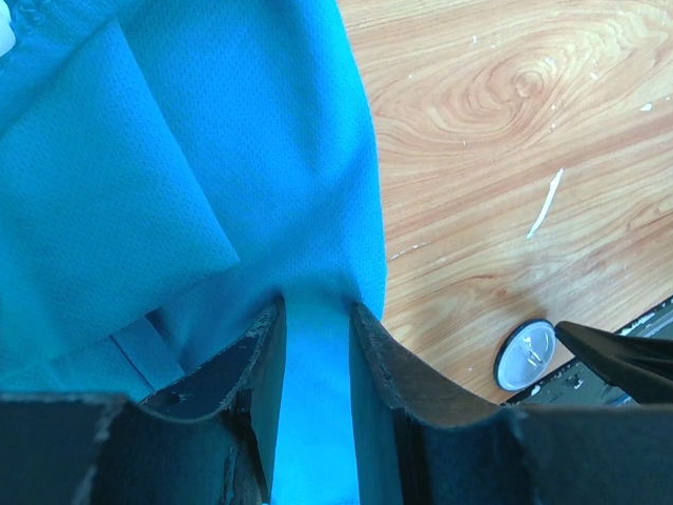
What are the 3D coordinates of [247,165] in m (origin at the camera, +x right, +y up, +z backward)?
(-0.025, 0.025, -0.128)

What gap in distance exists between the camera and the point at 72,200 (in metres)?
0.101

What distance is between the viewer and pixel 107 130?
0.099m

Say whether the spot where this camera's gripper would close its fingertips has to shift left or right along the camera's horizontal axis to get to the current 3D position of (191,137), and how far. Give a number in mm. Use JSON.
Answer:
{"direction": "left", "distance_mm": 32}

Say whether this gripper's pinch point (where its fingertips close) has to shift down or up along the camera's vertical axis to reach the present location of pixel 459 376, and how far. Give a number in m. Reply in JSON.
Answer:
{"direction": "down", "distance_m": 0.041}

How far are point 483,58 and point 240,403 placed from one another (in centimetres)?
14.7

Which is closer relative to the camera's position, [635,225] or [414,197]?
[414,197]

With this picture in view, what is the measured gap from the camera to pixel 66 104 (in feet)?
0.312

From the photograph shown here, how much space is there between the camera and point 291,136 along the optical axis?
129 millimetres

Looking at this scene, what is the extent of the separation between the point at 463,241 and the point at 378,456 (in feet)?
0.426

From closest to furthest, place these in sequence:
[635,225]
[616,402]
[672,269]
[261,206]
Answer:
[261,206], [635,225], [672,269], [616,402]

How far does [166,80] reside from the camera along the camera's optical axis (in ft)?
0.369

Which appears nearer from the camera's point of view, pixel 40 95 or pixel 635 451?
pixel 635 451

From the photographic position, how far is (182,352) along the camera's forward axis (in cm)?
13.6

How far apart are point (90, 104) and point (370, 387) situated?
0.084 meters

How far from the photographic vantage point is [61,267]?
0.105 meters

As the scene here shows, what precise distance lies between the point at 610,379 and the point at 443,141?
128 mm

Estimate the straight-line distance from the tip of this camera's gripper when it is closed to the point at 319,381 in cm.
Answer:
3.4

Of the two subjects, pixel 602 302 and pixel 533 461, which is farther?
pixel 602 302

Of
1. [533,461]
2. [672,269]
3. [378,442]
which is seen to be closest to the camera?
[533,461]

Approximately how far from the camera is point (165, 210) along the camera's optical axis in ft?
0.351

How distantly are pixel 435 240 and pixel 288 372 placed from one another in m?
0.077

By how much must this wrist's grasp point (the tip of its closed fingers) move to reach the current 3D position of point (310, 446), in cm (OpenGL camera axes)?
(-0.4, -5.8, -2.9)

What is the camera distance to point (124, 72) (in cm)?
9.8

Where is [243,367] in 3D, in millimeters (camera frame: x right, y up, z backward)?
(-19, -23, -90)

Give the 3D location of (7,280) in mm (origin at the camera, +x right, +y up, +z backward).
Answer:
(-77, -6, -102)

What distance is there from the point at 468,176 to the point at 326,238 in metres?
0.072
